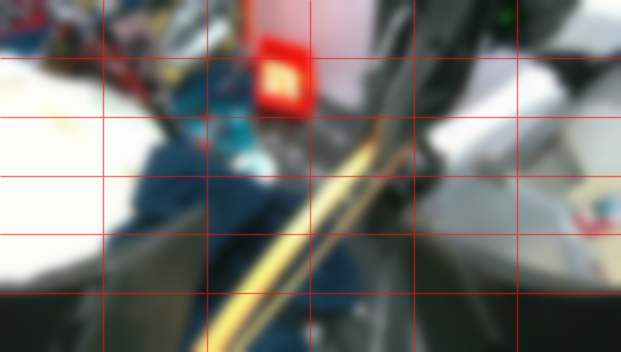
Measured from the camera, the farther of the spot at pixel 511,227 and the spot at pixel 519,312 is the spot at pixel 511,227.
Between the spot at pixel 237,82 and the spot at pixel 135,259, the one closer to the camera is the spot at pixel 135,259.
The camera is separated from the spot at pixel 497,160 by 76 centimeters.
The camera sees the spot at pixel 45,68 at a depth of 47 centimeters.
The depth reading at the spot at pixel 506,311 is 7 centimeters.
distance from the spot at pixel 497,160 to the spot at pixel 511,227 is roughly 17 centimeters
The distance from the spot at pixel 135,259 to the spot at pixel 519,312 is 9 centimeters.
